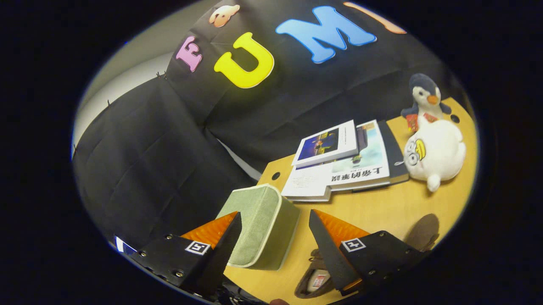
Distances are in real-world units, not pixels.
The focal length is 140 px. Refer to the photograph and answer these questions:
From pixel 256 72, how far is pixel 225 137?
0.616m

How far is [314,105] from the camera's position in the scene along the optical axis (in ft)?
1.935

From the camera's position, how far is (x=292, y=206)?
412mm

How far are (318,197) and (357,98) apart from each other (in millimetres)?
490

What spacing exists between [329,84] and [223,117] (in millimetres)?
698

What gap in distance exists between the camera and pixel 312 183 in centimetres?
39.5

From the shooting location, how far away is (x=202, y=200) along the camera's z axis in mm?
846

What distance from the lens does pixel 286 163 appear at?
0.749 metres

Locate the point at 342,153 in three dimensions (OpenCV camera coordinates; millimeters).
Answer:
(190, -16, 369)

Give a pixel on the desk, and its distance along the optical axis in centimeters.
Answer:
(382,212), 23.9 centimeters

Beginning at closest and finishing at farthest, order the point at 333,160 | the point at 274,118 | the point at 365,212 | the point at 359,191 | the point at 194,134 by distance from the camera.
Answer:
the point at 365,212 < the point at 359,191 < the point at 333,160 < the point at 274,118 < the point at 194,134

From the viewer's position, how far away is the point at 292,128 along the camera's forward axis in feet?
2.403

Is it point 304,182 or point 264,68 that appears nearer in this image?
point 304,182

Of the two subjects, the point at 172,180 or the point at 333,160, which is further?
the point at 172,180

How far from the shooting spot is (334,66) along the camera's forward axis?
40.9 centimetres

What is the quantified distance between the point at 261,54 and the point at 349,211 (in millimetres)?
773

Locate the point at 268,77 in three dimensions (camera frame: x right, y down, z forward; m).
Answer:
(-0.039, -0.443, 0.559)

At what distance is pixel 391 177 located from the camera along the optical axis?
24.9 centimetres
